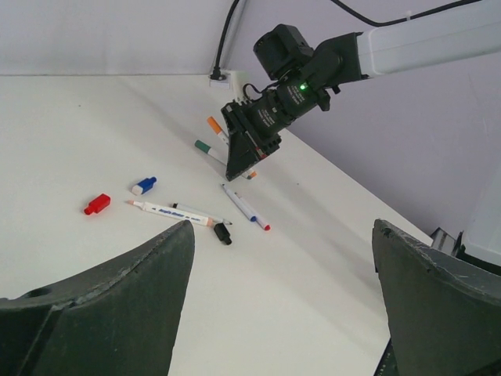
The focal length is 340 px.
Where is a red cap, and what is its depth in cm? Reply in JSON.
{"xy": [99, 203], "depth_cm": 40.8}
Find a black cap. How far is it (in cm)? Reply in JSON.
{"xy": [221, 231], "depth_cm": 46.0}
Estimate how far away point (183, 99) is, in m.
0.730
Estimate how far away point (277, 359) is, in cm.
36.3
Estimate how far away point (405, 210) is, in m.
0.799
